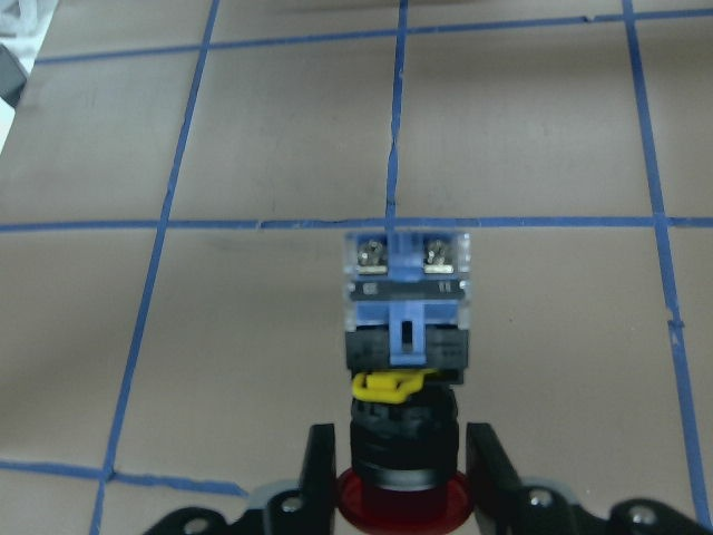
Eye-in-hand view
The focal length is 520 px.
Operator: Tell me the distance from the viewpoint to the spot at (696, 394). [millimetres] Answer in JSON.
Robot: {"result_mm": 399}
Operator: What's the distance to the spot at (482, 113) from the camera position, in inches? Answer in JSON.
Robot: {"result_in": 20.7}
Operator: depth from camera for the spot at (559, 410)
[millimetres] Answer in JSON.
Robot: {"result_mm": 411}
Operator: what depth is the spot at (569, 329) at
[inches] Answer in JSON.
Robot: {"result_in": 17.1}
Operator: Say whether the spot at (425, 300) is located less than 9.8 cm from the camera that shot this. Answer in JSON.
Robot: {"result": false}
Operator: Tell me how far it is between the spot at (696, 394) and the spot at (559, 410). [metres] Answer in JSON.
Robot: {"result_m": 0.104}
